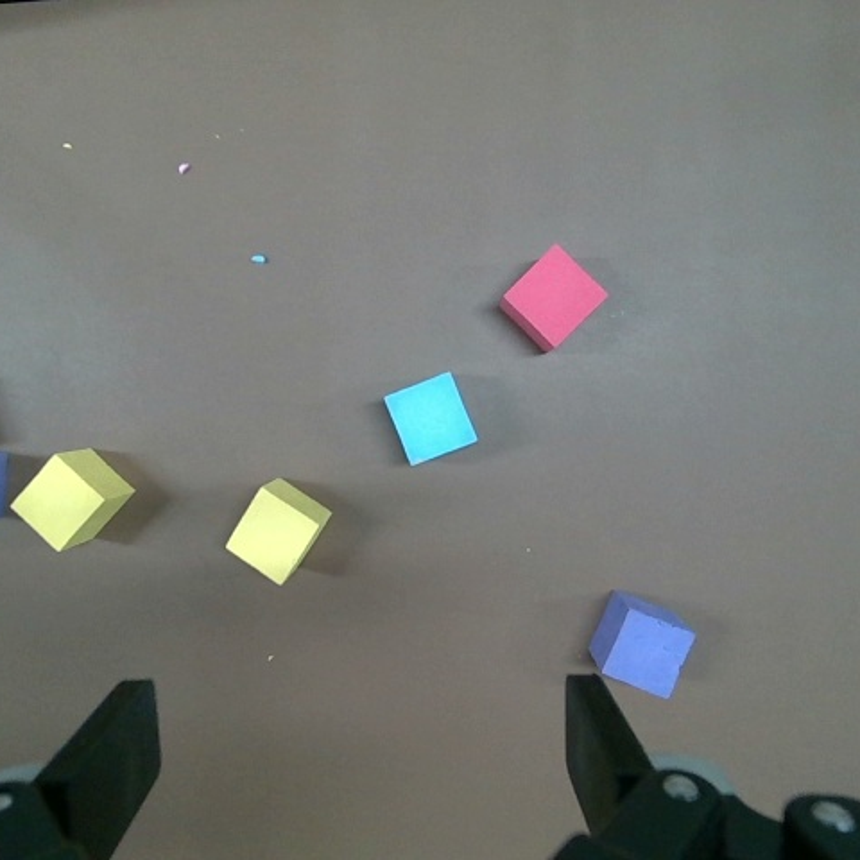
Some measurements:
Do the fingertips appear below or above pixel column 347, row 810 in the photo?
Above
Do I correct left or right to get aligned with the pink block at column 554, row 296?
Right
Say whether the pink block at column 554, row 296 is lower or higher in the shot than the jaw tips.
Higher
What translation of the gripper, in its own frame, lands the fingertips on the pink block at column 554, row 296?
Right: 13.0 cm / up: 12.2 cm / forward: 40.1 cm
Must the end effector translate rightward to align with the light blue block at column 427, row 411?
Yes
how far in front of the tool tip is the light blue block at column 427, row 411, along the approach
40.5 cm
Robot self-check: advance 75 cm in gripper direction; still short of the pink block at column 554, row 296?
No
